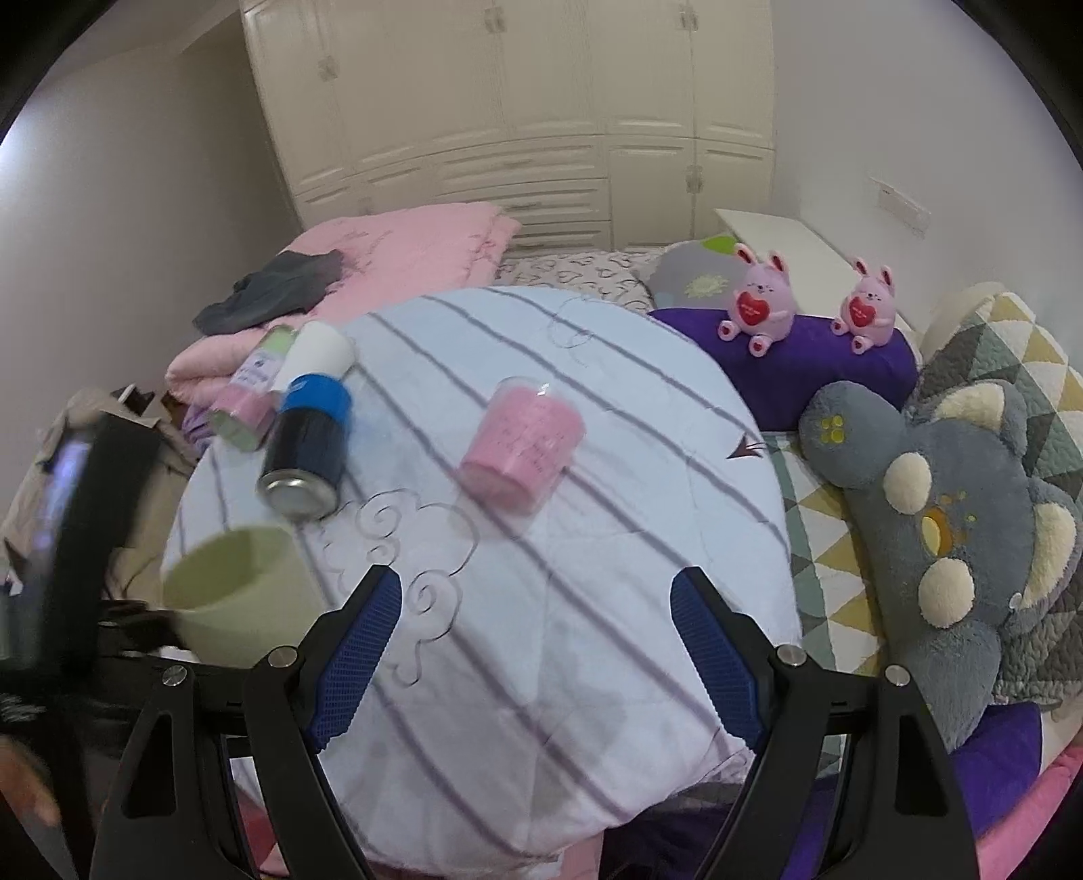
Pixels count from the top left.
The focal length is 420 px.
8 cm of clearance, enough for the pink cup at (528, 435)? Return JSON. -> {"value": true}
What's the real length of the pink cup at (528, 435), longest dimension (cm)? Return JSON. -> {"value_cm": 8.2}
